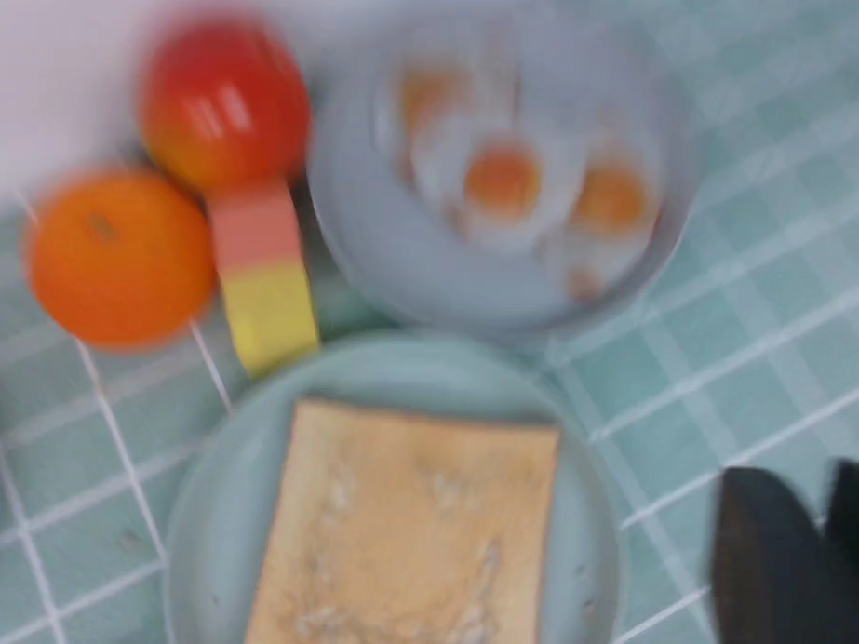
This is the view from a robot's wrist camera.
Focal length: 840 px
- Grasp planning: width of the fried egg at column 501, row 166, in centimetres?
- About 8.8 centimetres.
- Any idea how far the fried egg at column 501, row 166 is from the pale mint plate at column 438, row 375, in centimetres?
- About 12.2 centimetres.
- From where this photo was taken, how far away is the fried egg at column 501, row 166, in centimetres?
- About 44.1 centimetres.
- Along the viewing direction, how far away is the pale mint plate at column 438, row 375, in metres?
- About 0.391 metres.
